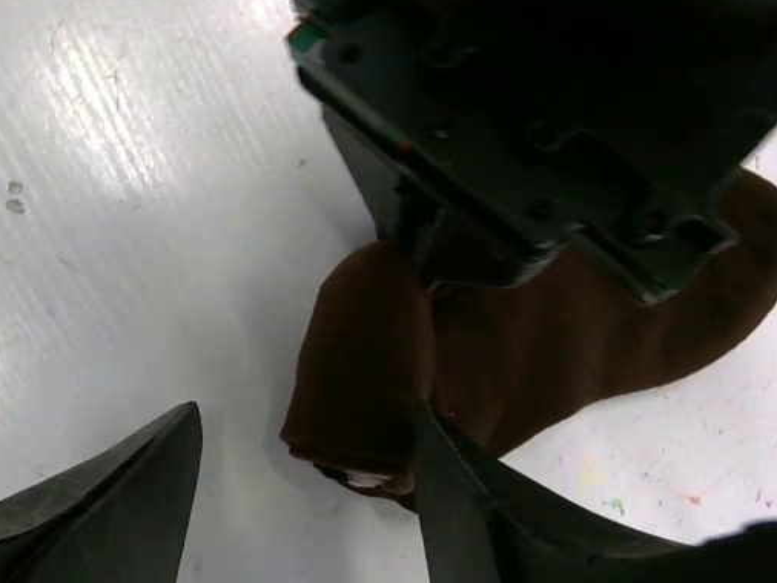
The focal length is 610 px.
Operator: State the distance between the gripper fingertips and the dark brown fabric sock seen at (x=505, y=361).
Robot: ~85 mm
